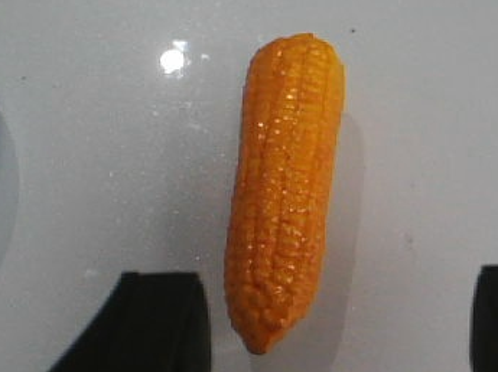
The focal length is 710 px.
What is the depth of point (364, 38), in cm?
35.9
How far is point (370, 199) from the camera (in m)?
0.32
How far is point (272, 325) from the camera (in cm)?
27.2
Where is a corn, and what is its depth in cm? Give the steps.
Location: (295, 81)
Edge pixels: (260, 354), (301, 35)
Size in pixels = √((301 - 260)² + (354 - 35)²) = 322 px
Real size ≈ 13.4 cm
Depth = focal length × real size / size in pixels = 710 × 13.4 / 322 = 29.5 cm
